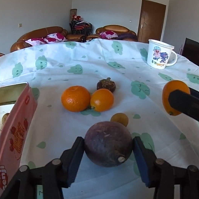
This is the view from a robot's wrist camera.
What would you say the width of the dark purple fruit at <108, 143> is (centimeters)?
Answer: around 4.6 cm
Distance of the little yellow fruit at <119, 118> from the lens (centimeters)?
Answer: around 15.8 cm
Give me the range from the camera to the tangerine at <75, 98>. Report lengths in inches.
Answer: around 6.7 in
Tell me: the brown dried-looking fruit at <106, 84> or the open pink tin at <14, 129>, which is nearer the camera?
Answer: the open pink tin
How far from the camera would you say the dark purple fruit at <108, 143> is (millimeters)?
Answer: around 97 mm
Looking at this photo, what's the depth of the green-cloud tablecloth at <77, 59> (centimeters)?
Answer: around 36.2 cm
